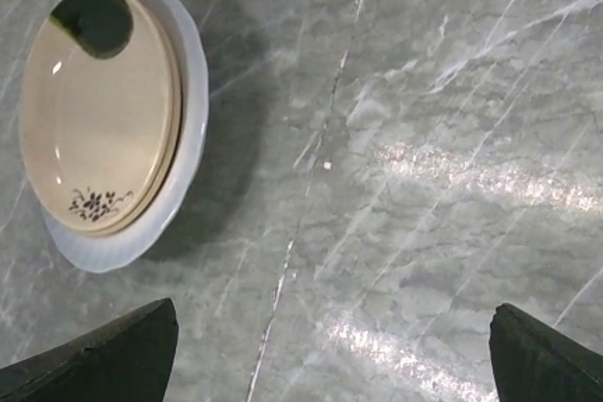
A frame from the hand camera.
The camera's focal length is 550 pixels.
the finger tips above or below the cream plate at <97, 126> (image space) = below
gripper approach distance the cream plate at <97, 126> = 21 cm
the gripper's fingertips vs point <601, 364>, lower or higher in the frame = higher
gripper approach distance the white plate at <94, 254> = 14 cm
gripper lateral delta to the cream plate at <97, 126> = left 16 cm
